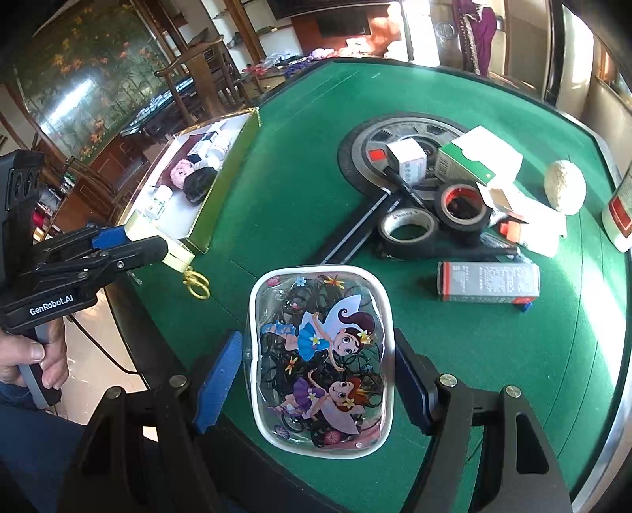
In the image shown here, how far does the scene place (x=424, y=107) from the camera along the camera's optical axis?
1.097 ft

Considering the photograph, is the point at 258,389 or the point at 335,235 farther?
the point at 335,235

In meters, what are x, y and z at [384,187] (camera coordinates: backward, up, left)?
(-0.254, 0.090, -0.080)

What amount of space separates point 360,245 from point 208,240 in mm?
199

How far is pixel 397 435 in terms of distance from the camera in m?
0.154

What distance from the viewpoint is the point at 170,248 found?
159mm

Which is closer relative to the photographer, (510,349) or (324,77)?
(510,349)

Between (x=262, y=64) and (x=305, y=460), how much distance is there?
10.137ft

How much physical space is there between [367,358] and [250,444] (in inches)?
6.72

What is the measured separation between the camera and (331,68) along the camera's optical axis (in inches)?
21.05

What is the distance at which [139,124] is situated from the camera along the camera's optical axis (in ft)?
3.776

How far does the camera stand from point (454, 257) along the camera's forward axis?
0.651 ft

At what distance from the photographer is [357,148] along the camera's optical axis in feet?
1.035

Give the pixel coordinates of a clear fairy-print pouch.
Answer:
(322,355)

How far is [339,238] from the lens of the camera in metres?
0.237

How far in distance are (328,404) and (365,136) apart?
354 millimetres

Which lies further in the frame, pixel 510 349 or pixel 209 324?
pixel 209 324

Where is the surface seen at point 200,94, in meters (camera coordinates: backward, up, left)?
(-0.924, 0.901, 0.586)
